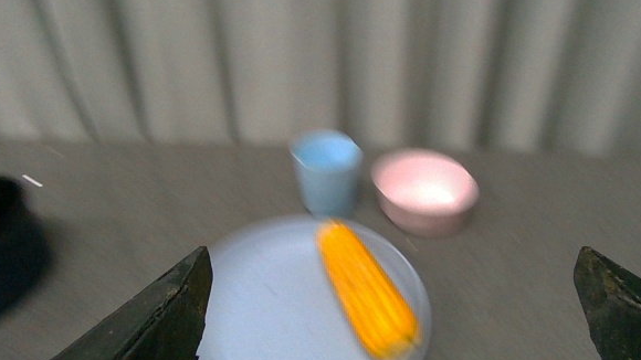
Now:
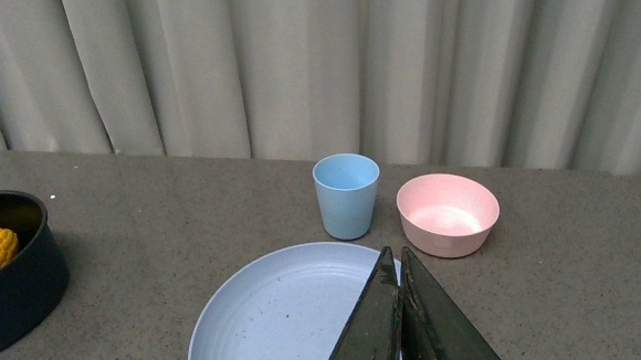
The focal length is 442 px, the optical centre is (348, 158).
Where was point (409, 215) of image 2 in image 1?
[389, 195]
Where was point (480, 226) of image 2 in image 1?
[457, 206]
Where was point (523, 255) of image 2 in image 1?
[498, 231]
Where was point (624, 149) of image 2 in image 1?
[596, 130]
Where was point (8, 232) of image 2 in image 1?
out of view
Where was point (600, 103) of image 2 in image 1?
[573, 86]
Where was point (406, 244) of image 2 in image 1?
[387, 223]
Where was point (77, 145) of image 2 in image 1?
[58, 131]
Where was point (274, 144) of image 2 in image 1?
[256, 125]
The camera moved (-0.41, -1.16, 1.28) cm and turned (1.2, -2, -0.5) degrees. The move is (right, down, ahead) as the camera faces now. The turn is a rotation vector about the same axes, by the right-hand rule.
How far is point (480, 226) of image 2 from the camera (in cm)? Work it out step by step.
Match in image 1: (457, 206)
Lens distortion: small
With the camera's turn undone = (457, 206) rotated by (-1.2, 2, 0.5) degrees = (473, 217)
Disparity in y = 217 - 226 = -9 px, too small to triangulate
Estimated depth ≈ 53.5 cm
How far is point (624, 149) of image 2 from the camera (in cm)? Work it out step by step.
Match in image 1: (596, 130)
Lens distortion: small
With the camera's turn undone = (596, 130) rotated by (-1.2, 2, 0.5) degrees = (617, 141)
Disparity in y = 141 - 149 = -8 px, too small to triangulate
Estimated depth ≈ 63.9 cm
